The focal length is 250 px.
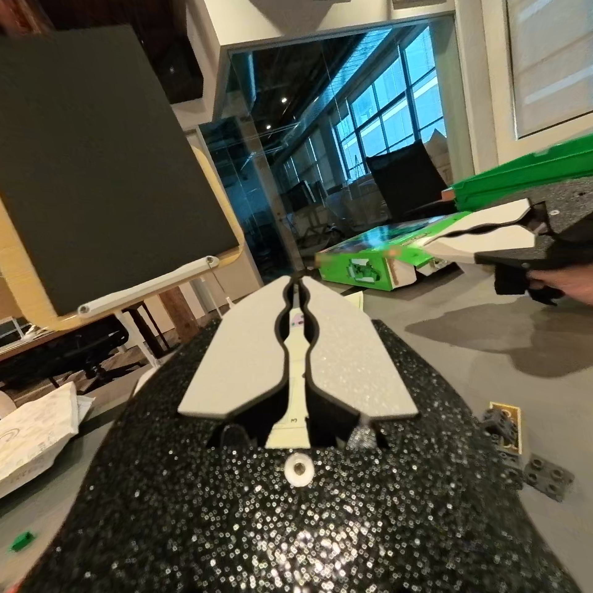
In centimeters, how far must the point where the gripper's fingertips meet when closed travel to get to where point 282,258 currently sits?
411.7

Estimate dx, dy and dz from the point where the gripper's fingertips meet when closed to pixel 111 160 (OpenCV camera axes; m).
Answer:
(-0.303, -0.214, 0.265)

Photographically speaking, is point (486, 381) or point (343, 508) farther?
point (486, 381)

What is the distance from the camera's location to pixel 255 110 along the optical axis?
421.6cm

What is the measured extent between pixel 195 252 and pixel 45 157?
260 millimetres

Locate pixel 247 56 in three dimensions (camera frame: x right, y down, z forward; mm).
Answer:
(-552, -2695, 2788)

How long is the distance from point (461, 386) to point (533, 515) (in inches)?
3.75

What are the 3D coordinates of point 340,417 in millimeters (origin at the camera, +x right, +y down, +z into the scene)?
(12, 33, 68)

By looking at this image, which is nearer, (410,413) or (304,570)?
(304,570)

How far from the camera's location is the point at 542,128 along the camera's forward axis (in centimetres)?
301.8

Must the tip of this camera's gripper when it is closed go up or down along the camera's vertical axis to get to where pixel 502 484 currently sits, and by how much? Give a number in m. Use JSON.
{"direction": "down", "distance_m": 0.048}

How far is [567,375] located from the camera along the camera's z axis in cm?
19.1

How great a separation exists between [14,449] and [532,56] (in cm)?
494.0

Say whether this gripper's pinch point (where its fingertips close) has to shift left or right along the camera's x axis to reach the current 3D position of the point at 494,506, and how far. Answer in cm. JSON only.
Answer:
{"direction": "right", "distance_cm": 3.8}

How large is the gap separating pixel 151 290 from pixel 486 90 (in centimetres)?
471.4

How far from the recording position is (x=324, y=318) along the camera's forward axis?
0.318 feet

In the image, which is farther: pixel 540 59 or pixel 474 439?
pixel 540 59

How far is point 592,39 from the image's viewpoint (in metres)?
2.46

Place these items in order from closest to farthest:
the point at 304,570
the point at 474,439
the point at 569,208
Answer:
the point at 304,570
the point at 474,439
the point at 569,208

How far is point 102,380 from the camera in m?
2.12

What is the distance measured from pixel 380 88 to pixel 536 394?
5.91 m

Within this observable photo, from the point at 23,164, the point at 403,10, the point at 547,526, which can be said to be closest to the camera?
the point at 547,526

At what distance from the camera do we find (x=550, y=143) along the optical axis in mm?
2973

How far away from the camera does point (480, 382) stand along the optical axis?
0.700 ft

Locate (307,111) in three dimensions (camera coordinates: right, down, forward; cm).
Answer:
(20.6, -356.6, 480.8)

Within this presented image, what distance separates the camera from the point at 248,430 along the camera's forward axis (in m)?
0.07
